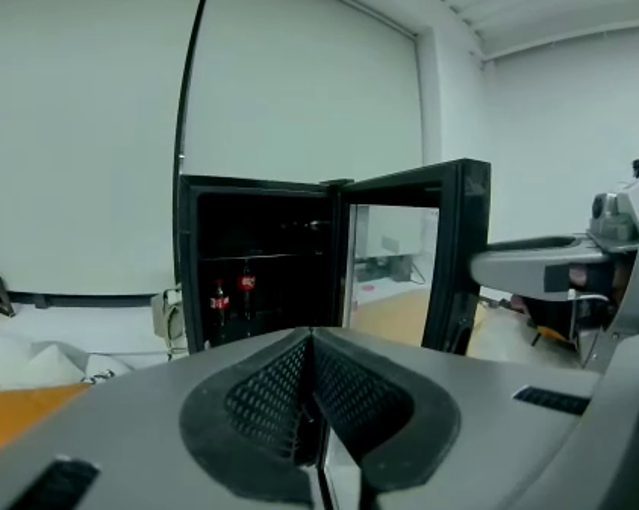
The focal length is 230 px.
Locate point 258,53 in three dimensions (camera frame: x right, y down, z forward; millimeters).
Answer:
(-335, -1109, 945)

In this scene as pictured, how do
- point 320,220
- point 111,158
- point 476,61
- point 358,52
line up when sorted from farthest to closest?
point 476,61 → point 358,52 → point 111,158 → point 320,220

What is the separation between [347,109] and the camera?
1274 millimetres

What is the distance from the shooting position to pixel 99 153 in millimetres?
735

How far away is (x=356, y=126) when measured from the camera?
4.366 feet

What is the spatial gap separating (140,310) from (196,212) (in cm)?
101.9

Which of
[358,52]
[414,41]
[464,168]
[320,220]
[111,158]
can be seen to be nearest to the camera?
[464,168]

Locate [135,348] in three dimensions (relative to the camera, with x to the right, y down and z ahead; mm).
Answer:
(-808, 451, 834)

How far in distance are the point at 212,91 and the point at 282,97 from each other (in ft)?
1.268

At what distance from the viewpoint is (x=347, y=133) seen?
1.316m

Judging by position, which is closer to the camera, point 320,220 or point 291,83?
point 320,220

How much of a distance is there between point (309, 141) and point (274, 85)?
0.382m

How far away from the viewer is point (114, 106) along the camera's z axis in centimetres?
69.9

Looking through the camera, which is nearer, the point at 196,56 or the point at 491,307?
the point at 196,56

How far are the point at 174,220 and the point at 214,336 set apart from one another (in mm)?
661

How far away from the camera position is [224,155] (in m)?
1.045

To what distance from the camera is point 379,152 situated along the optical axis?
1.459 meters

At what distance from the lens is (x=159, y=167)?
2.943 feet

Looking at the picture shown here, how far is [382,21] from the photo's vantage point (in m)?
1.234

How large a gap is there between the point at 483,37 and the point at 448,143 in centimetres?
164.7

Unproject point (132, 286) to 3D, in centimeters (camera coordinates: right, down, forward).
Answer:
(-93.9, 19.2, 96.5)

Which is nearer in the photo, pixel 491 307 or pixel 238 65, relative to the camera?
pixel 238 65

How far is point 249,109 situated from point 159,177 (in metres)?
0.586
